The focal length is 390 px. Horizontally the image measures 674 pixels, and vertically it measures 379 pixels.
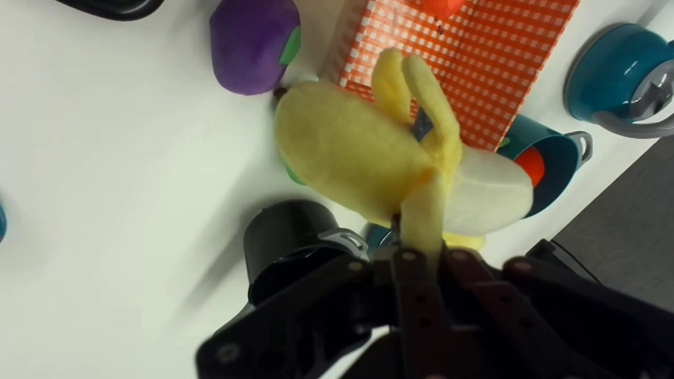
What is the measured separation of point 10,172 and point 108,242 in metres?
0.104

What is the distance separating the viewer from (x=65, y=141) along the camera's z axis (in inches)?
12.89

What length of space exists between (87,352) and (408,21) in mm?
514

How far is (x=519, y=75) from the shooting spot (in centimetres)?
35.1

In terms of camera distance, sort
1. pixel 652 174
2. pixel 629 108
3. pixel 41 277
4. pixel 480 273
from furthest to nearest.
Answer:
pixel 652 174
pixel 629 108
pixel 41 277
pixel 480 273

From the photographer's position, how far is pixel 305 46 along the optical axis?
1.172ft

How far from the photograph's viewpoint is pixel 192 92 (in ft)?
1.126

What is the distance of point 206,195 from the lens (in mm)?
401

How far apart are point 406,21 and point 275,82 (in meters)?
0.149

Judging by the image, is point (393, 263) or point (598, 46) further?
point (598, 46)

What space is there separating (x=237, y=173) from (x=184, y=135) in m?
0.066

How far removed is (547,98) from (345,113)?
1.453 ft

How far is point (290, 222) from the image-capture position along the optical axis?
395 millimetres

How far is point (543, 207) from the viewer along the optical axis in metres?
0.490

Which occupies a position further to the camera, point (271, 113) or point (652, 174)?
point (652, 174)

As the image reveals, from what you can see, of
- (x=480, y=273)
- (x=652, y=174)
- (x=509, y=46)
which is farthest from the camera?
(x=652, y=174)

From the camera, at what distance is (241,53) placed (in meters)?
0.282

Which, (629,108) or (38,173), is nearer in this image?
(38,173)

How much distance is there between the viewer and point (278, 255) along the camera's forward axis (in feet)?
1.195

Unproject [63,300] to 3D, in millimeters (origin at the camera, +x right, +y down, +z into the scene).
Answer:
(-290, 117, 407)

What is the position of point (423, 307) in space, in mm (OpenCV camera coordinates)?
(21, 29, 95)

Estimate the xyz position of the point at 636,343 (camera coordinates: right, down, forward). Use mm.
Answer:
(73, 38, 95)

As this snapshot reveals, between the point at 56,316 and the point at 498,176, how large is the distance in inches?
18.37
